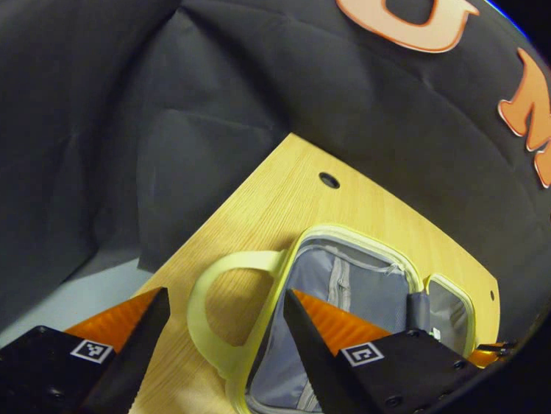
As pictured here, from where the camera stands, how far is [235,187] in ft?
2.504

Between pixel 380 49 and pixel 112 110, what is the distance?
2.225 ft

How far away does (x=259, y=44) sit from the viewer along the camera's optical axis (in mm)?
441

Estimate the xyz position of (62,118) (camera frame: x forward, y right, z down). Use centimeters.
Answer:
(29.6, -42.0, -20.2)

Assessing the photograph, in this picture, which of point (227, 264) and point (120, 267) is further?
point (120, 267)

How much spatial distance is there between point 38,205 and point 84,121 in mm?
258

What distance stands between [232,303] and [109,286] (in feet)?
3.044

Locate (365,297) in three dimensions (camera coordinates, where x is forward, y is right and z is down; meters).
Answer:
(0.293, 0.132, 0.142)

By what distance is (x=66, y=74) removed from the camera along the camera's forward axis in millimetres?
237

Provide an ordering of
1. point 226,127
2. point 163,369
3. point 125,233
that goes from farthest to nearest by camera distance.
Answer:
point 125,233
point 226,127
point 163,369

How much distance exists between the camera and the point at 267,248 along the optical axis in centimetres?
30.1

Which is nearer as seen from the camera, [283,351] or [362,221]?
[283,351]

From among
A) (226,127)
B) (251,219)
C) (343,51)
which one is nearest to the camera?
(251,219)

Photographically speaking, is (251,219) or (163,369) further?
(251,219)

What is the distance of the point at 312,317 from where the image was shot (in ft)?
0.365

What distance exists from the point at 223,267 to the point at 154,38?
606 mm

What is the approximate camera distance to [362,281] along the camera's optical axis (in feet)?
1.029

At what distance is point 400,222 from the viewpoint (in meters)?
0.581

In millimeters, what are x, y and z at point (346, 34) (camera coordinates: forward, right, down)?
(385, 193, -437)

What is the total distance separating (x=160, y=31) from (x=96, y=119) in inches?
12.01

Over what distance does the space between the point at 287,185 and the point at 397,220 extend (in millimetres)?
347

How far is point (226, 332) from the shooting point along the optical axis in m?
0.192

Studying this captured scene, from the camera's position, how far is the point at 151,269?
963 mm
